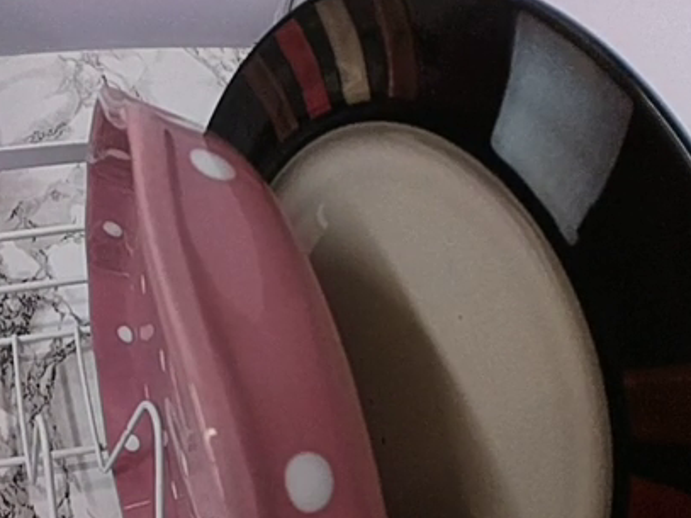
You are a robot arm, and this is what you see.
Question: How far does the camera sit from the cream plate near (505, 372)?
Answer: 10.4 centimeters

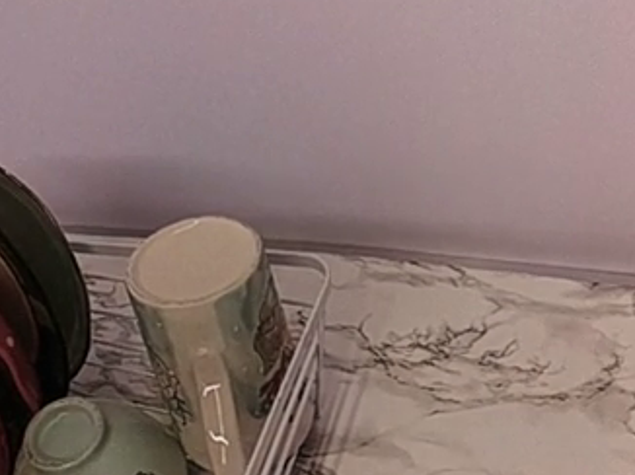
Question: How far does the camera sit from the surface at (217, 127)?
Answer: 56.1 centimeters

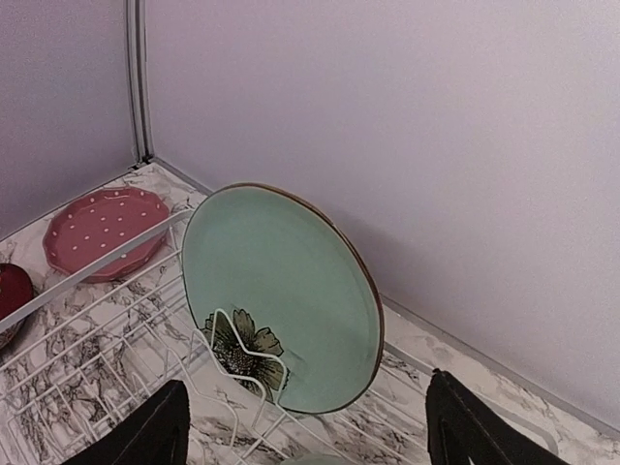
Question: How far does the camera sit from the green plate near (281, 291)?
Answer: 25.5 centimeters

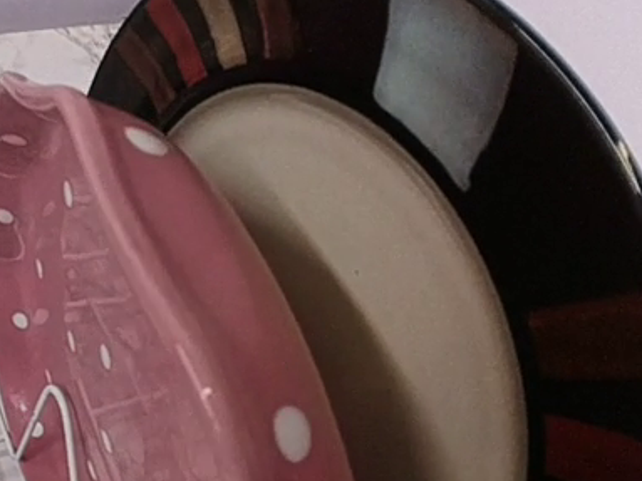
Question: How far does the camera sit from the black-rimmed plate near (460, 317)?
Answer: 9.6 centimeters

